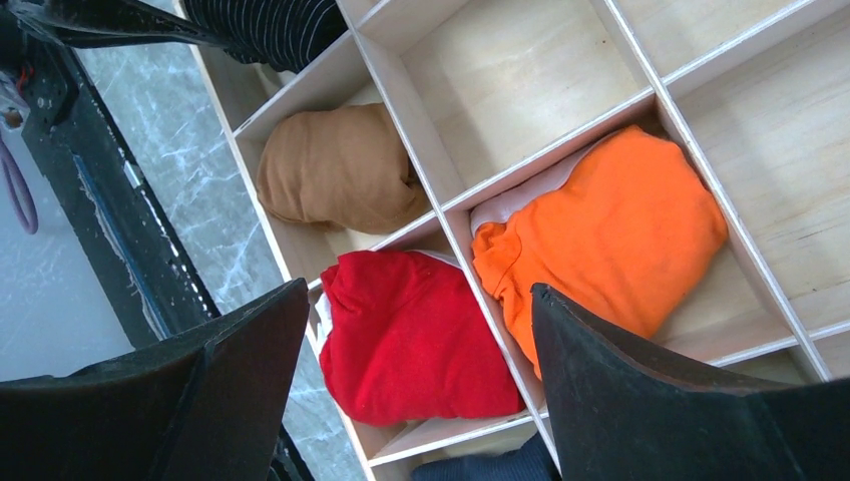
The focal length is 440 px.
[request] Say someone nudges the orange garment at 614,237 straight away from the middle of the picture. Would it slide right or left?
[reply] Right
[request] Would lifting the orange garment at 614,237 straight up in the picture leave it on the right side of the image?
[reply] Yes
